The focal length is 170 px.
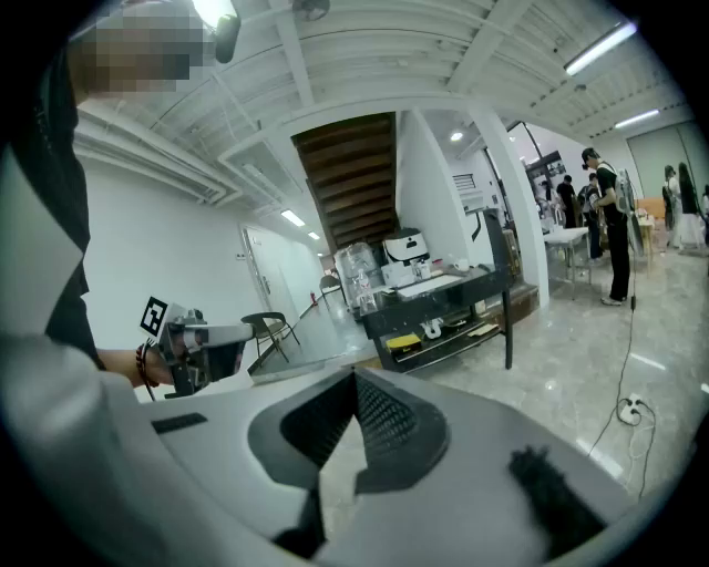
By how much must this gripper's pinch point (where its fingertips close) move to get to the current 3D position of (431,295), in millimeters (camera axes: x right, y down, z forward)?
(419, 19, 762)

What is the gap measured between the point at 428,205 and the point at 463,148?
24.622 feet

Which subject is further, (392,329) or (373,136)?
(373,136)

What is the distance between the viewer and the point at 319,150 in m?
1.80

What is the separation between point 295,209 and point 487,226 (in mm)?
3521

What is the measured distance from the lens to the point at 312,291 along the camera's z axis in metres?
5.21

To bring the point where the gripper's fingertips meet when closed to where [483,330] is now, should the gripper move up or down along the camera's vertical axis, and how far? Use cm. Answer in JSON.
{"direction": "down", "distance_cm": 32.2}

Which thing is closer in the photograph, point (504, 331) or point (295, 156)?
point (504, 331)

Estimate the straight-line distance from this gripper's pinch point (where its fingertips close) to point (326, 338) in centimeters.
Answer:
230.5

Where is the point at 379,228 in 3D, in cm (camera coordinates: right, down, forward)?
(46.6, -108.0, 326.8)

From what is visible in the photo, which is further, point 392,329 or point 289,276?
point 289,276

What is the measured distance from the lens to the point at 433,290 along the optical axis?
0.91 meters

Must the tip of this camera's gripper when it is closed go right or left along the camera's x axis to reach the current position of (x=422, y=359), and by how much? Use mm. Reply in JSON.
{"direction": "right", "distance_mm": 476}

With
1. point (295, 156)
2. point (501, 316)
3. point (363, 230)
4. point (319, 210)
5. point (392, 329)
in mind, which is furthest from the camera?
point (363, 230)

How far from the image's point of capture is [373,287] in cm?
233.7

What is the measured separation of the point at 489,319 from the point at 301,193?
3.40 meters

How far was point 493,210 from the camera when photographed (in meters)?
1.71

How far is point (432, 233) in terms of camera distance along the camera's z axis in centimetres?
213.7

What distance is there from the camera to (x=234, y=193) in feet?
5.75

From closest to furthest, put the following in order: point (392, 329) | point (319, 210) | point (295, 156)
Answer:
point (392, 329), point (295, 156), point (319, 210)

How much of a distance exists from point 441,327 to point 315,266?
465.8cm

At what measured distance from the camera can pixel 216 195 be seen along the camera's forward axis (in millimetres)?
1600

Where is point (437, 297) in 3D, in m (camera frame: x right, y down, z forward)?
(0.445, 0.084, 0.867)

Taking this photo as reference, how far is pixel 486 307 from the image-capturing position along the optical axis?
1.49 m

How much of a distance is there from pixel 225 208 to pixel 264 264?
1.14m

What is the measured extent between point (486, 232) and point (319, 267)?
184.75 inches

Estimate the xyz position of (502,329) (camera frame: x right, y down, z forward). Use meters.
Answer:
(1.113, 0.362, 1.009)
